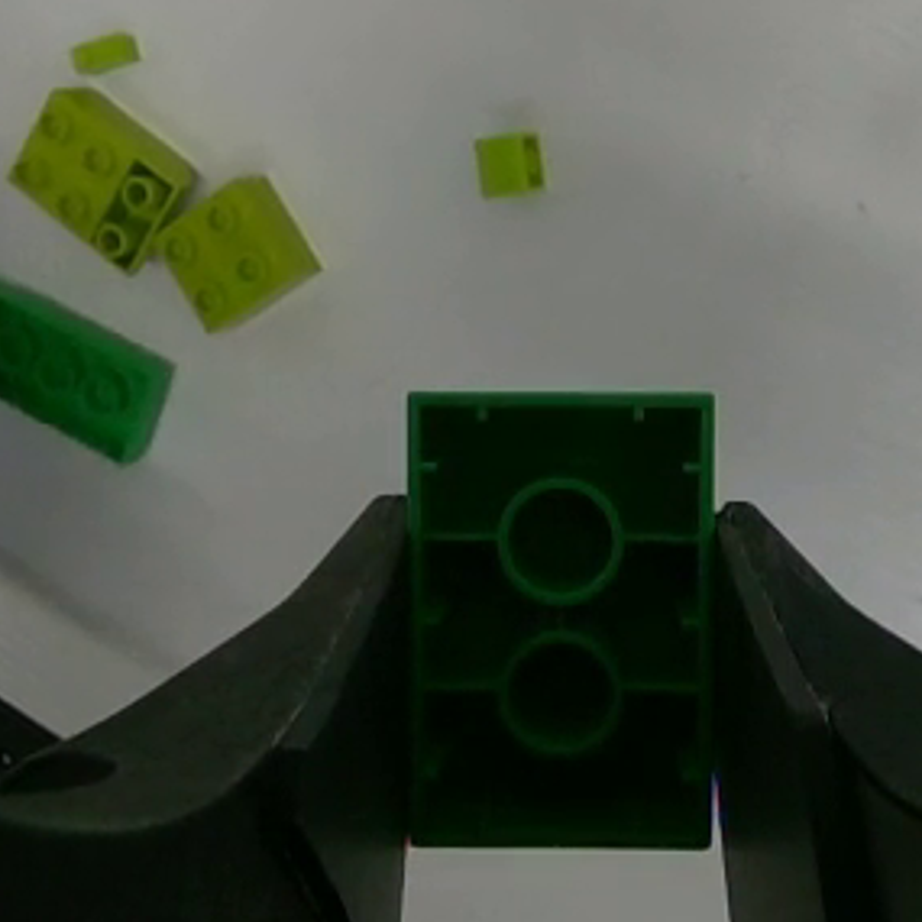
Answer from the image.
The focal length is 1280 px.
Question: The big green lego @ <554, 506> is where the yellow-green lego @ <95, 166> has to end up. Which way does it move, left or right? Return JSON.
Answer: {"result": "right"}

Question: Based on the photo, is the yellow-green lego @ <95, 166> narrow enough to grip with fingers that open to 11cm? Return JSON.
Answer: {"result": true}

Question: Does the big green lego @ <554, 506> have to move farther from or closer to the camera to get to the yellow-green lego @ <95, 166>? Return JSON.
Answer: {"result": "farther"}

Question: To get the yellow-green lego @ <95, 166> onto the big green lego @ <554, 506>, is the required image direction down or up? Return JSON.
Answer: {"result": "down"}

